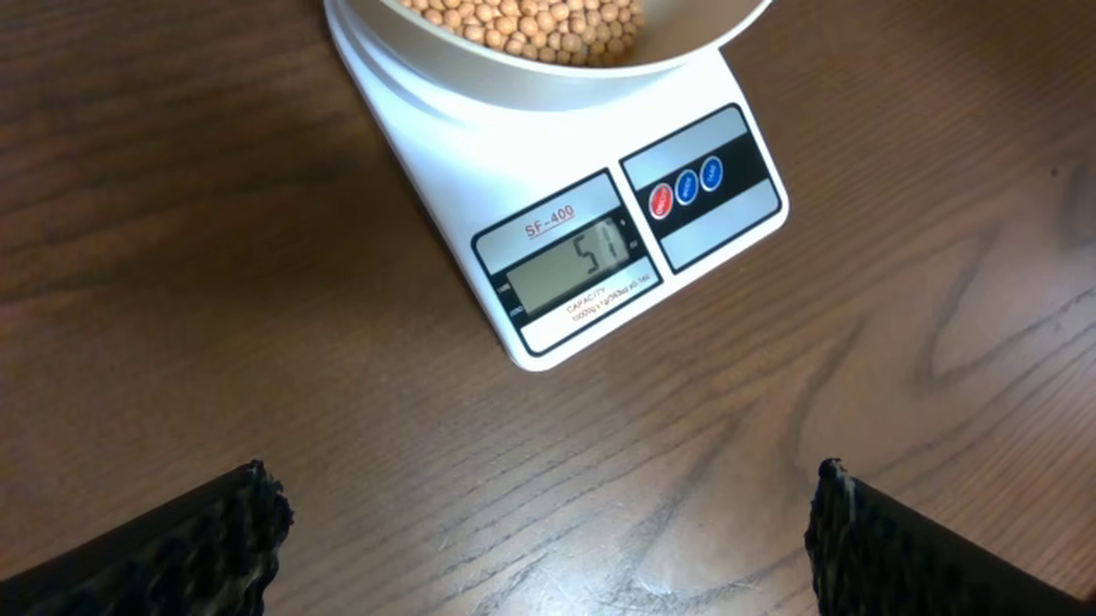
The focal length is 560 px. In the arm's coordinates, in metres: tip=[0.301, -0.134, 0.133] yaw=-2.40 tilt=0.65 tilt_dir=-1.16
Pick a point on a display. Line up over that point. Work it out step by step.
Display: pixel (588, 255)
Spot straight below the gripper: (469, 439)
Gap right in the picture ~ 0.045 m
Gap up in the picture ~ 0.076 m
Picture right, in the arm's axes = (cos(yaw), sin(yaw)) = (cos(-2.40), sin(-2.40)) = (-0.737, -0.675)
Picture up, in the arm's axes = (-sin(yaw), cos(yaw)) = (0.675, -0.737)
Move = gap right * picture right + gap up * picture up = 0.045 * (-0.737, -0.675) + 0.076 * (0.675, -0.737) = (0.018, -0.086) m
Target = tip + move = (0.301, -0.134) + (0.018, -0.086) = (0.319, -0.220) m
Length of the move = sqrt(0.018**2 + (-0.086)**2) = 0.088 m
Lined up before the move (within 0.02 m)? 0.088 >= 0.02, so no
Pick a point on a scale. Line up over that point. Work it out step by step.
Scale: pixel (595, 202)
Spot straight below the gripper: (469, 439)
Gap right in the picture ~ 0.047 m
Gap up in the picture ~ 0.098 m
Picture right, in the arm's axes = (cos(yaw), sin(yaw)) = (cos(-2.40), sin(-2.40)) = (-0.737, -0.675)
Picture up, in the arm's axes = (-sin(yaw), cos(yaw)) = (0.675, -0.737)
Move = gap right * picture right + gap up * picture up = 0.047 * (-0.737, -0.675) + 0.098 * (0.675, -0.737) = (0.032, -0.104) m
Target = tip + move = (0.301, -0.134) + (0.032, -0.104) = (0.333, -0.238) m
Length of the move = sqrt(0.032**2 + (-0.104)**2) = 0.109 m
Lined up before the move (within 0.02 m)? 0.109 >= 0.02, so no
